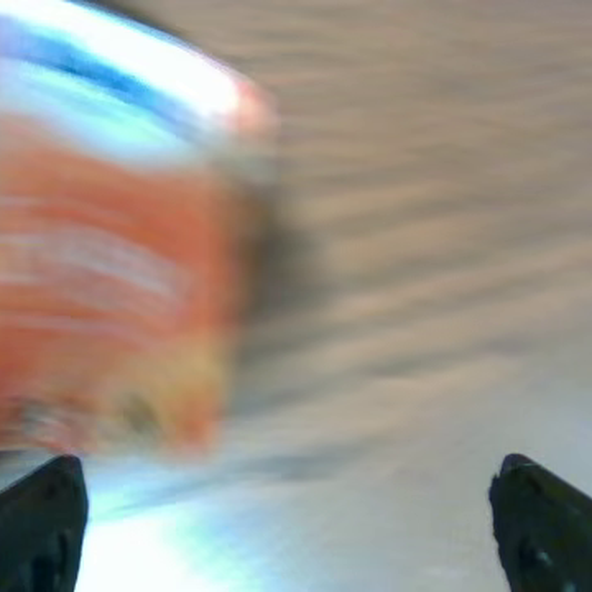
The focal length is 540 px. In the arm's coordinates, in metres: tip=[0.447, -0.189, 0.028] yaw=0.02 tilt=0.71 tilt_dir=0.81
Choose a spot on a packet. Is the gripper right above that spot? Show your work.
Packet: at (71, 165)
Spot straight below the gripper: (204, 443)
Offset right in the image ≈ -0.031 m
Offset up in the image ≈ 0.061 m
Image right, in the arm's axes = (cos(yaw), sin(yaw)) = (cos(0.02), sin(0.02)) = (1.000, 0.020)
Image up, in the arm's axes = (-sin(yaw), cos(yaw)) = (-0.020, 1.000)
Move = offset right × image right + offset up × image up = -0.031 × (1.000, 0.020) + 0.061 × (-0.020, 1.000) = (-0.032, 0.060) m
Goal = tip + move = (0.447, -0.189) + (-0.032, 0.060) = (0.415, -0.129) m
Distance to move = √((-0.032)² + 0.060²) = 0.068 m
Lined up (within 0.02 m)? 0.068 ≥ 0.02, so no
